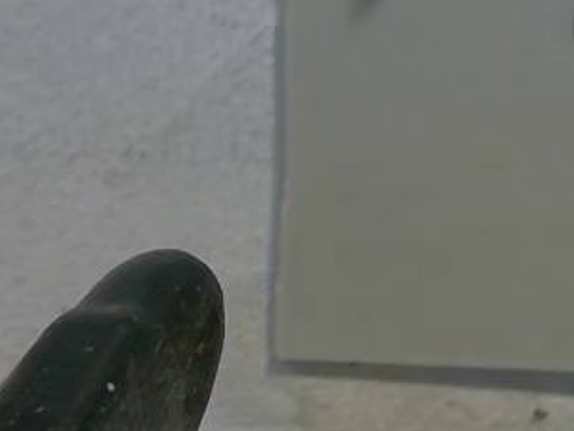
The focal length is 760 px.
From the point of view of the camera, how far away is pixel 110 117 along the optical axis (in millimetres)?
228

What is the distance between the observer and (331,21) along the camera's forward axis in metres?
0.213

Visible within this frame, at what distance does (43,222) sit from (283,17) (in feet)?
0.309

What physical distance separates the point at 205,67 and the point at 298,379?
3.94 inches

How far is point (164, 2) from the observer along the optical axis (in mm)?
218

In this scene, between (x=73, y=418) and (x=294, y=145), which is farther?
(x=294, y=145)

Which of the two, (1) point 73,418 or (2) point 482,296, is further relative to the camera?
(2) point 482,296

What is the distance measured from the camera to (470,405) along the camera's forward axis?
23.8cm

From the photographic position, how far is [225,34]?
0.218 m

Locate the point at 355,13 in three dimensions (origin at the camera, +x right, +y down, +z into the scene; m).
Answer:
(0.019, -0.056, 0.211)

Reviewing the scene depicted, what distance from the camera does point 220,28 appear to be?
218 millimetres

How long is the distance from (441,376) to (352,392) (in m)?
0.029

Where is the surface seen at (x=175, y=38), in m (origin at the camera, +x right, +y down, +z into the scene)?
(-0.030, -0.050, 0.220)

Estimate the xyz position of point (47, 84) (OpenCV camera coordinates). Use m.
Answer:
(-0.067, -0.037, 0.228)

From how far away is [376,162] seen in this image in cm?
22.0

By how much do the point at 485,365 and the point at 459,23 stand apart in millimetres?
105

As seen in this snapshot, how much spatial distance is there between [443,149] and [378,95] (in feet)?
0.080

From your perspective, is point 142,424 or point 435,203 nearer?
point 142,424

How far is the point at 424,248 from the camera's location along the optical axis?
225mm

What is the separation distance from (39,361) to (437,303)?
17.1cm

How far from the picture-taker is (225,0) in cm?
21.6
